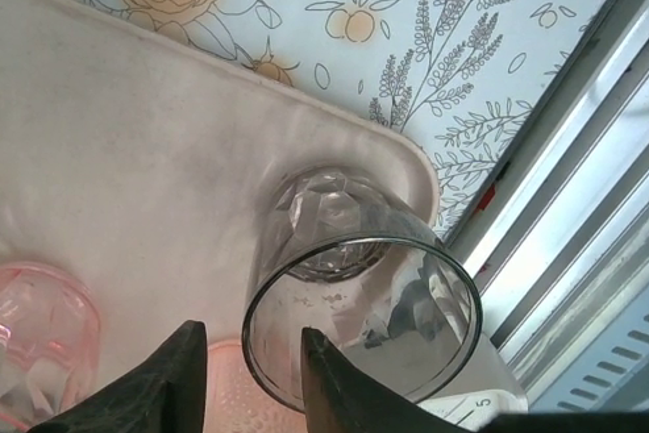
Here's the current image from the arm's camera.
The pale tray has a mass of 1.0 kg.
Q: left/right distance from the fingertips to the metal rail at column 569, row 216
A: right: 141 mm
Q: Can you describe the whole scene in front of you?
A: A clear cup is close to the camera, by two dark gripper fingers, above a pale tray with rounded corners. Pink translucent items are at the lower left and bottom, and a surface with a plant and fruit pattern lies beyond the tray. Metallic rails run along the right side.
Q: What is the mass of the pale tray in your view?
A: The pale tray has a mass of 1.0 kg.
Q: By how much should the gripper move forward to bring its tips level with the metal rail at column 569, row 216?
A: 85 mm
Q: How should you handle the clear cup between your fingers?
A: Grip gently and keep it steady.
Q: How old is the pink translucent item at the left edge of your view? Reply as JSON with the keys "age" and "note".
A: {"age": null, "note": "Can't tell the age from a photo"}
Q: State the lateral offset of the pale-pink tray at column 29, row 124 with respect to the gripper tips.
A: left: 88 mm
